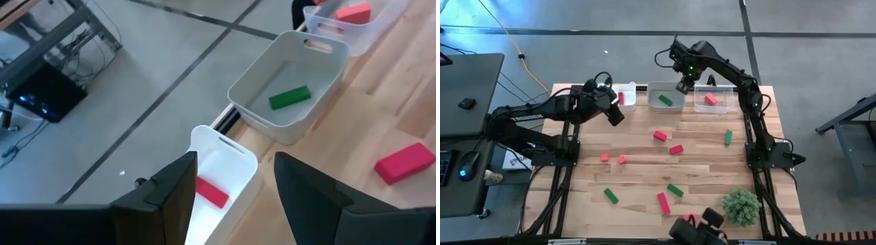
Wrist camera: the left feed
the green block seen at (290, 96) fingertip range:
34.9cm.
